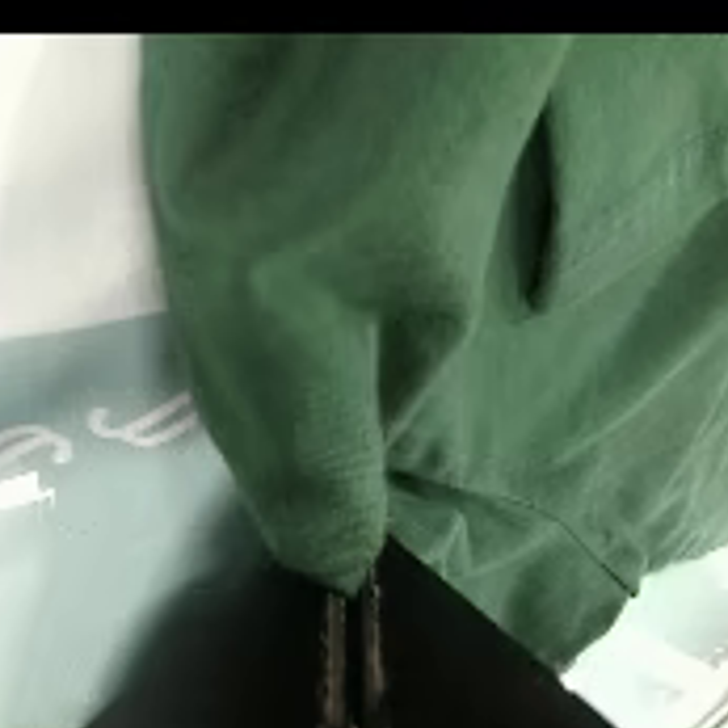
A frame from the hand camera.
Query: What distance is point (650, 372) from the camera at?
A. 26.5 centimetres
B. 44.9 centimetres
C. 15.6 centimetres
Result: A.
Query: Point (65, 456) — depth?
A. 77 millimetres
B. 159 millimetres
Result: B.
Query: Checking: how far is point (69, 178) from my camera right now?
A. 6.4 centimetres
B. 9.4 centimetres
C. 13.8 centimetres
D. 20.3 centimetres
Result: C.
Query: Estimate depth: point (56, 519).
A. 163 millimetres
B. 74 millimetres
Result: A.
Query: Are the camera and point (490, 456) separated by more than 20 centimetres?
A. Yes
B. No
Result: A.
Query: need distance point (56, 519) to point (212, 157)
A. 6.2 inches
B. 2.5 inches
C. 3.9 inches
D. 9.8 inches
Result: B.
